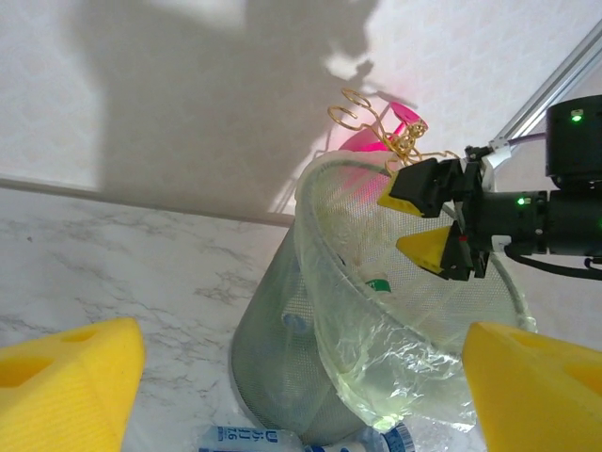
Give me the direct distance from the spot at [514, 317] to the bin at [281, 358].
[1] 24 cm
[2] 38 cm
[1] 24 cm
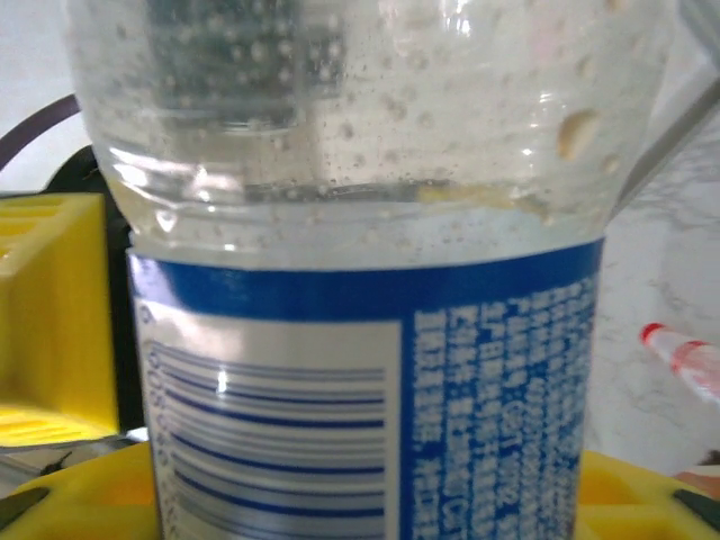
Give me the direct distance from the spot at [677, 461] to the spot at [668, 163].
[1] 44 cm
[2] 72 cm
[1] 44 cm
